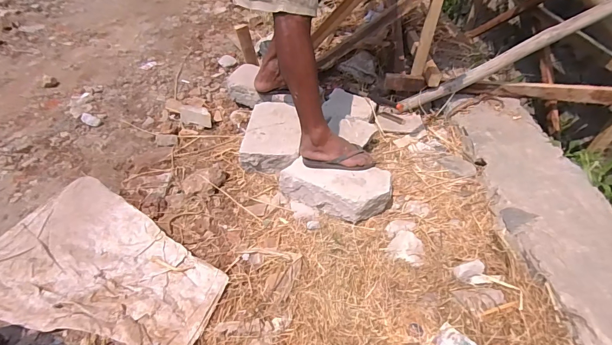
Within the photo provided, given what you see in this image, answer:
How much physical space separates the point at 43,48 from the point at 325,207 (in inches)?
87.56

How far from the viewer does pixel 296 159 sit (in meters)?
1.119

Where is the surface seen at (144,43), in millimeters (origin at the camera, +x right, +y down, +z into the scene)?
(-1080, -865, 2281)

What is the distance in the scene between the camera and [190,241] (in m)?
0.981

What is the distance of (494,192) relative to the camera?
1094 mm

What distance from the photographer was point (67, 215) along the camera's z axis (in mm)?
1057

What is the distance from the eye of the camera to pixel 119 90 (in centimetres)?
172.7

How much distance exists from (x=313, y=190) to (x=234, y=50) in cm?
137.3

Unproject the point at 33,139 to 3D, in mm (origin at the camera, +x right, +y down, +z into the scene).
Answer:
(-1110, -133, 1385)

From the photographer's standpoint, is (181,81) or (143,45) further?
(143,45)

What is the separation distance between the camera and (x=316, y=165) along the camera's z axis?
109.1cm

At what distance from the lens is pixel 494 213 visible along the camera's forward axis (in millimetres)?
1041

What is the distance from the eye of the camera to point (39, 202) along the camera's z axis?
112.5 cm

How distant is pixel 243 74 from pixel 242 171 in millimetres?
534

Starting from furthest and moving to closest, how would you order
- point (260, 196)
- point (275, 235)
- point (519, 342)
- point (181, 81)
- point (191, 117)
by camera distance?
point (181, 81), point (191, 117), point (260, 196), point (275, 235), point (519, 342)

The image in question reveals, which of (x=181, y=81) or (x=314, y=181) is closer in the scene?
(x=314, y=181)

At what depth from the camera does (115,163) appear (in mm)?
1259

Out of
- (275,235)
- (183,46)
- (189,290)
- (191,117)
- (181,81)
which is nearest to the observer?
(189,290)

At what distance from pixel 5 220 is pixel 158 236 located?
54.0 centimetres

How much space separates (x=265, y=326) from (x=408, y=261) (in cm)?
39.7

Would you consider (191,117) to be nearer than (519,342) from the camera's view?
No

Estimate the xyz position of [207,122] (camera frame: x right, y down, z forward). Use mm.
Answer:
(-418, -213, 1446)

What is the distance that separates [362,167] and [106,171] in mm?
890
